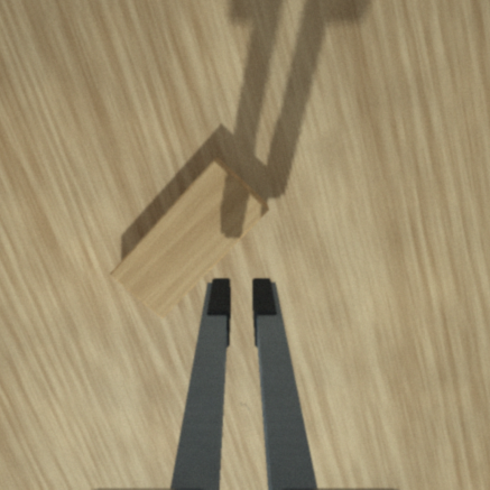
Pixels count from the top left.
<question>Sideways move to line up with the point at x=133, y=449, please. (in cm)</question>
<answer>Left: 5.6 centimeters</answer>
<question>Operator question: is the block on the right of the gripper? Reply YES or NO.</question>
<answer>NO</answer>
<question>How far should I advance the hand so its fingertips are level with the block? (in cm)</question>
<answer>2.5 centimeters</answer>
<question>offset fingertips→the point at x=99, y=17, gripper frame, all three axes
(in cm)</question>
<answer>Left: 5.8 centimeters / up: 9.9 centimeters / forward: 4.8 centimeters</answer>
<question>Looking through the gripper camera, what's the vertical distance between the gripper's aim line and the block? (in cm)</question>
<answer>Up: 1.2 centimeters</answer>
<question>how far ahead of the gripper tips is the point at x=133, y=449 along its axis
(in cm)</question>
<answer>3.3 centimeters</answer>
